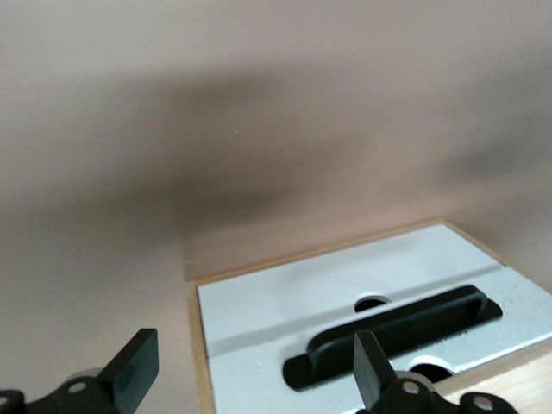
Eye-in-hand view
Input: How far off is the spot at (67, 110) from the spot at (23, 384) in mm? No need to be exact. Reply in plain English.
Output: From the spot at (23, 384) to the spot at (67, 110) it is 304 millimetres.
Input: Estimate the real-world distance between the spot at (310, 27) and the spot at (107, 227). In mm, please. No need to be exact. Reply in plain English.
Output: Measured in 3D, the distance from the spot at (310, 27) to the spot at (107, 227) is 262 millimetres.
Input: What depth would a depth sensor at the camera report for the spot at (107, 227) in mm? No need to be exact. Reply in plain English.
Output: From the lens, the spot at (107, 227) is about 316 millimetres away.
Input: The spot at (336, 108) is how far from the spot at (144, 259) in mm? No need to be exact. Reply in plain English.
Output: The spot at (144, 259) and the spot at (336, 108) are 250 millimetres apart.
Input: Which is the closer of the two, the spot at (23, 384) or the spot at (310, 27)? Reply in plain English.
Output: In this photo, of the spot at (23, 384) and the spot at (310, 27), the one closer to the camera is the spot at (310, 27).
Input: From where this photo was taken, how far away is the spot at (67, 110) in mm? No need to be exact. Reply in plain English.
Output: From the viewpoint of this photo, the spot at (67, 110) is 262 millimetres away.
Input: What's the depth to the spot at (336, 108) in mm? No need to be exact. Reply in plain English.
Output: In this image, the depth of the spot at (336, 108) is roughly 337 millimetres.
